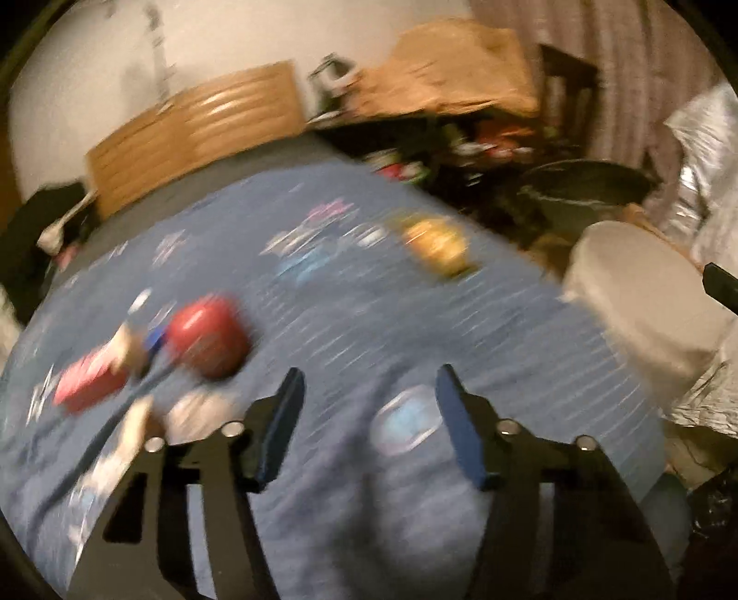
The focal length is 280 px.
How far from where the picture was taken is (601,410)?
5.70 inches

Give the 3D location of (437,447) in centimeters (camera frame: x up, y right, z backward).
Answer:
(-8.6, 4.0, -15.2)

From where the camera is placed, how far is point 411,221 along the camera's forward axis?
0.305 metres

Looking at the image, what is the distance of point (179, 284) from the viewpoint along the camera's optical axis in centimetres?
37.6

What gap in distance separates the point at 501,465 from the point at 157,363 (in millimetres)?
336

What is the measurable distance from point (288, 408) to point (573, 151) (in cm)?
152.5

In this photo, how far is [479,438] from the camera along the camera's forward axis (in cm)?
7.0

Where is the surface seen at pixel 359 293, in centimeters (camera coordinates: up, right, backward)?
(1.1, -1.2, -27.4)

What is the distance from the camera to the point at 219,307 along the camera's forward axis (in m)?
0.227

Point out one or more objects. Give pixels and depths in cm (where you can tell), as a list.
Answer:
- pink wrapper (88,381)
- crumpled yellow wrapper (436,245): 27.2 cm
- blue bedspread (351,333): 23.5 cm

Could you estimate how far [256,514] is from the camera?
0.132m

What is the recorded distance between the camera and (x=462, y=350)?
205 mm

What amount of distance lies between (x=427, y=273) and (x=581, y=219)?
0.965 meters

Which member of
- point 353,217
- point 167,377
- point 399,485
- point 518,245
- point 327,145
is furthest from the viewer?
point 518,245

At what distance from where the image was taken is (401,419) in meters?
0.169

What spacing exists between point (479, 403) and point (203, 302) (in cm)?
23.7

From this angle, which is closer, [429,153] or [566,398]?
[566,398]
